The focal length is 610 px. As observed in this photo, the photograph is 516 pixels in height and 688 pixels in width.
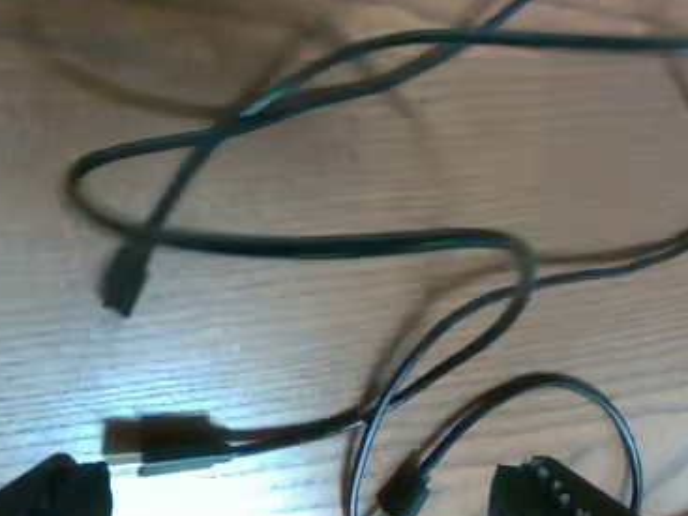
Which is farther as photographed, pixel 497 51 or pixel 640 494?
pixel 640 494

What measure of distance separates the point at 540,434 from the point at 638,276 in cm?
8.8

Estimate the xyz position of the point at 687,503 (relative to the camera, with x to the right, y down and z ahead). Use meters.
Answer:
(0.176, 0.126, 0.319)

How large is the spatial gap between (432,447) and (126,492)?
12.6 cm

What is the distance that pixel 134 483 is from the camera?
0.216 meters

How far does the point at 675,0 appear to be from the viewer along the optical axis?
29.3 cm

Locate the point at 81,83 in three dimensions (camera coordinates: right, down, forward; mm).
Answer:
(-89, -59, 202)

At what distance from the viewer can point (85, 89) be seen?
0.203m

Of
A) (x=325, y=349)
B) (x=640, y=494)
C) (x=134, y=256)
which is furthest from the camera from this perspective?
(x=640, y=494)

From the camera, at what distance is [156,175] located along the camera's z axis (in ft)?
0.699

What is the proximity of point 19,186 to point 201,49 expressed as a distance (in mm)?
79

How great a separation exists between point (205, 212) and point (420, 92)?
0.325ft

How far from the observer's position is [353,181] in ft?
0.788

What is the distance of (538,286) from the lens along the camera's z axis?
27.6cm

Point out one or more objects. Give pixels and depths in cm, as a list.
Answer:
- smaller plug (398, 500): 25.6 cm

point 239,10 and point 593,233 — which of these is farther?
point 593,233

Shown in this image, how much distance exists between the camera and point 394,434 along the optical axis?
0.834 ft

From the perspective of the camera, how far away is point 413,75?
247mm
